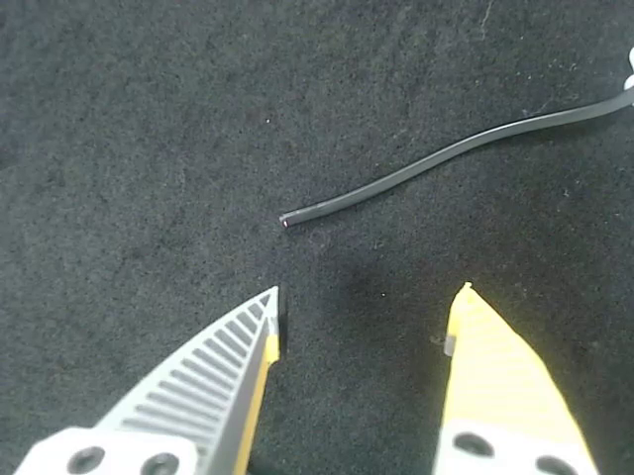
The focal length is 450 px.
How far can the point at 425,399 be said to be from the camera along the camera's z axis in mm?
168

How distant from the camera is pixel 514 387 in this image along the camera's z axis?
3.55 inches

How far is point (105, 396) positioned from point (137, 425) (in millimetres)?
92

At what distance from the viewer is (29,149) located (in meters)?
0.150

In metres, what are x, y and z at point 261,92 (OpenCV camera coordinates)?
(-0.015, -0.047, 0.152)

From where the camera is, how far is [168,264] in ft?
0.514

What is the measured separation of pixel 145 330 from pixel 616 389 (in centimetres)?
17.8

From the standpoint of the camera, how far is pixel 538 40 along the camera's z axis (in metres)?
0.155

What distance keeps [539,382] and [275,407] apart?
9.9 cm

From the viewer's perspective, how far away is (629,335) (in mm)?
170

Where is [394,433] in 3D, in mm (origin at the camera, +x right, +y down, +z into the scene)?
(33, 75, 169)

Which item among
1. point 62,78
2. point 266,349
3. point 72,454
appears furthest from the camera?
point 62,78

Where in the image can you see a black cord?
[445, 152]

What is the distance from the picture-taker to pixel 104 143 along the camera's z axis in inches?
5.94

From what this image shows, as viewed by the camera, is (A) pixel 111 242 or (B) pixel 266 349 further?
(A) pixel 111 242

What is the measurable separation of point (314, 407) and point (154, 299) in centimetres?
7.0

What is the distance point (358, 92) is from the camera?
15.3cm
